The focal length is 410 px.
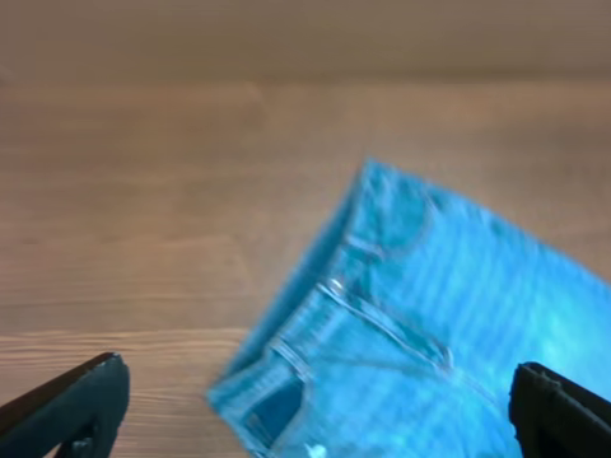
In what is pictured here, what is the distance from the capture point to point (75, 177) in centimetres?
58.6

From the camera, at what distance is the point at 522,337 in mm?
496

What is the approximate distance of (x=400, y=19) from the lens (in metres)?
0.537

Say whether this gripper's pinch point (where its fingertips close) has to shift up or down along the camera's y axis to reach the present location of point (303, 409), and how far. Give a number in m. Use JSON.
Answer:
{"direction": "down", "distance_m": 0.170}

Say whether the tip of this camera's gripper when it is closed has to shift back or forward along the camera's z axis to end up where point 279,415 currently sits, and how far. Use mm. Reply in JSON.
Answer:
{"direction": "forward", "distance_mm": 369}

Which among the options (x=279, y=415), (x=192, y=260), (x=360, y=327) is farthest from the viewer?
(x=192, y=260)

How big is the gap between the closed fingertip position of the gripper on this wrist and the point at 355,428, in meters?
0.417

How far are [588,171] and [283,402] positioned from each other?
0.531 meters

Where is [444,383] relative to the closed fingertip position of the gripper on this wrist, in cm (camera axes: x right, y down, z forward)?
(15.8, 14.5, 37.4)

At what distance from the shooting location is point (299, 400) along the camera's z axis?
46.9 centimetres

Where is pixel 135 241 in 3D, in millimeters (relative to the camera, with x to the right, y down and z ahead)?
(-222, 16, 550)

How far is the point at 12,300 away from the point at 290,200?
370mm

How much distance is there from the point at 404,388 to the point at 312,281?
0.166 meters

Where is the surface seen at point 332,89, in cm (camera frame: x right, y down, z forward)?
(4.3, -21.5, 63.6)

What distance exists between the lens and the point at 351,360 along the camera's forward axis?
0.482 m

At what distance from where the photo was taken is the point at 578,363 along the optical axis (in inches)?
19.13

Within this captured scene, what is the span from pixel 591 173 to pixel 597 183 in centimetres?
1.7

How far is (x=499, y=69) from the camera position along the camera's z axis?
0.633 meters

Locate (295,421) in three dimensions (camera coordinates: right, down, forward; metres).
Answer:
(-0.010, 0.216, 0.462)

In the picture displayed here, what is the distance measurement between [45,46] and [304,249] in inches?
17.76

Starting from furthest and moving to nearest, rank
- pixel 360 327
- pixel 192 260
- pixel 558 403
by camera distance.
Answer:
pixel 192 260 → pixel 360 327 → pixel 558 403

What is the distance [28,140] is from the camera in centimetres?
60.8

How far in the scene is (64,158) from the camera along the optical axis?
597 millimetres

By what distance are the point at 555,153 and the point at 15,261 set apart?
75.7 cm

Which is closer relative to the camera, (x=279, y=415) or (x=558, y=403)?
(x=558, y=403)

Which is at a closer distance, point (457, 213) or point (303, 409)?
point (303, 409)

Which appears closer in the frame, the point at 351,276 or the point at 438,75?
the point at 351,276
